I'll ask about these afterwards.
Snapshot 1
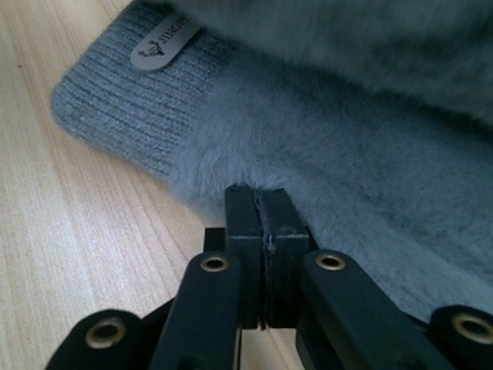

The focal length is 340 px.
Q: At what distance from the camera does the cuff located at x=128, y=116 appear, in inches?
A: ~4.8 in
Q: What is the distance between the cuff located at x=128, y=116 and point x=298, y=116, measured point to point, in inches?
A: ~2.4 in
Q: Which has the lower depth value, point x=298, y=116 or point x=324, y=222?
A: Point x=324, y=222
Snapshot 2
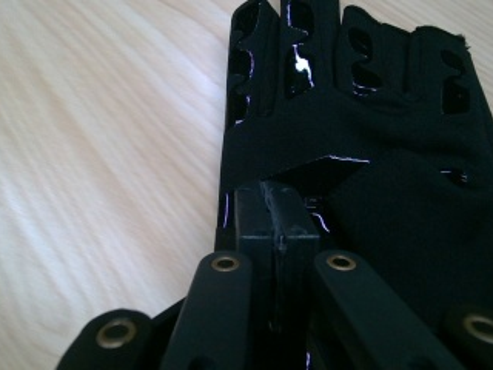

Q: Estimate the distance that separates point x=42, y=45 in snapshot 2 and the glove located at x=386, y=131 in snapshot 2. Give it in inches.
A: ~5.8 in
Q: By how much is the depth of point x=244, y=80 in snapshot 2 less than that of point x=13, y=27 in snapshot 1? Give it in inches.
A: 2.4 in
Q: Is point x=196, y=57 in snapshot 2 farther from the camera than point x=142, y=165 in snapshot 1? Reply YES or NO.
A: YES
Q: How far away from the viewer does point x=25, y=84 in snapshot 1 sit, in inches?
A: ~6.2 in
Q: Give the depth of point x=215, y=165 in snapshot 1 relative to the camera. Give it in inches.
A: ~4.3 in
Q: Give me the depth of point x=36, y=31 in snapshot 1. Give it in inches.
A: ~6.9 in
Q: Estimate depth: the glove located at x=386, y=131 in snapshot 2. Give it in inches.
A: ~4.0 in
